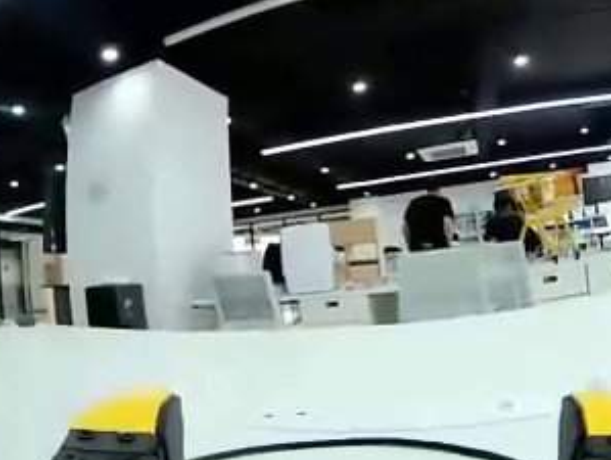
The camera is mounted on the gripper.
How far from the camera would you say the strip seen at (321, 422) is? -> In camera coordinates, the strip seen at (321, 422) has a depth of 394 millimeters.
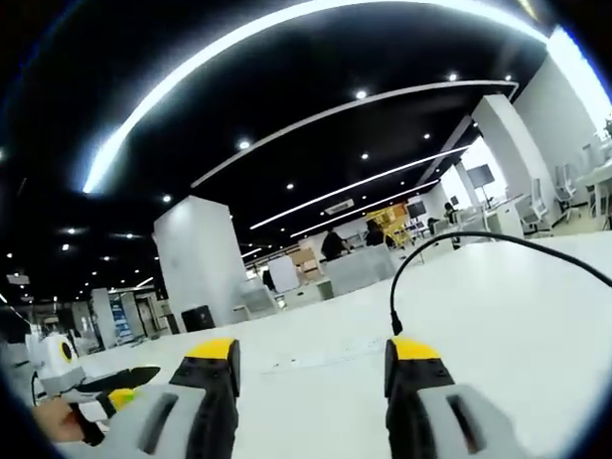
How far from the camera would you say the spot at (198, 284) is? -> In camera coordinates, the spot at (198, 284) has a depth of 2593 millimeters.
